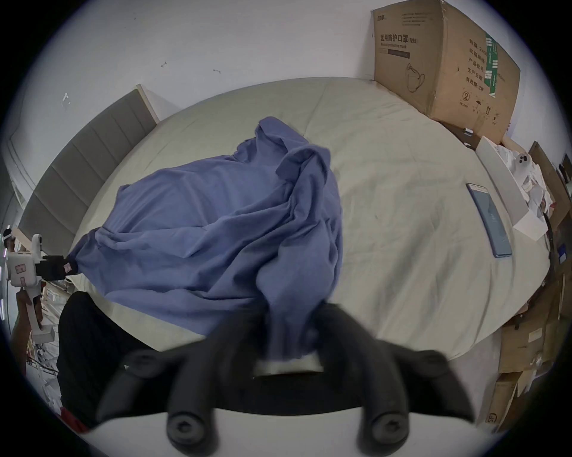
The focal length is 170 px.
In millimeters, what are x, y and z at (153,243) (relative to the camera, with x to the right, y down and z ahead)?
(-188, 21, 194)

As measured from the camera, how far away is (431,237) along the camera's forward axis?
167 millimetres

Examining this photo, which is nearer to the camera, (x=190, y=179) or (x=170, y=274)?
(x=170, y=274)

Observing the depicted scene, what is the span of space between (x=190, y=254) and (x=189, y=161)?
27.1cm

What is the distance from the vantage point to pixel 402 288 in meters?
0.145

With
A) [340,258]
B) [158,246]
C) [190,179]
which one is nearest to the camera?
[340,258]

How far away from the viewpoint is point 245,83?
2.463 feet

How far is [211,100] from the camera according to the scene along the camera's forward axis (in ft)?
2.345

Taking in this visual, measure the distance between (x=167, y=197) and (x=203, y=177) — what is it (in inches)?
3.10

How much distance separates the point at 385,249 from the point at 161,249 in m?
0.287

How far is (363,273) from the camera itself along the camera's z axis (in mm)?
164

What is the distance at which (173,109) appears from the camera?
2.718 feet

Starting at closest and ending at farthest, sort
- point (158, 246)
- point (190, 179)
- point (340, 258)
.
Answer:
1. point (340, 258)
2. point (158, 246)
3. point (190, 179)

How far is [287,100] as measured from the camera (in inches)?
18.02

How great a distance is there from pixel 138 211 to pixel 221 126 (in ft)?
1.096

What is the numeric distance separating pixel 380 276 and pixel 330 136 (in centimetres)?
27.2

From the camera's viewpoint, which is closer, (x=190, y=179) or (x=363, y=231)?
(x=363, y=231)

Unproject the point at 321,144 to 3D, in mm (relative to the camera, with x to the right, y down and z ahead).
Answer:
(66, -155, 284)

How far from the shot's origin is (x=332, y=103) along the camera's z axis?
15.78 inches

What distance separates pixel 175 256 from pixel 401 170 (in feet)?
1.200

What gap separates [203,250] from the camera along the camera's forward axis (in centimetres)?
18.6

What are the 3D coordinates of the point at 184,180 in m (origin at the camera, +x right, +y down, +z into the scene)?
(-0.186, -0.089, 0.268)
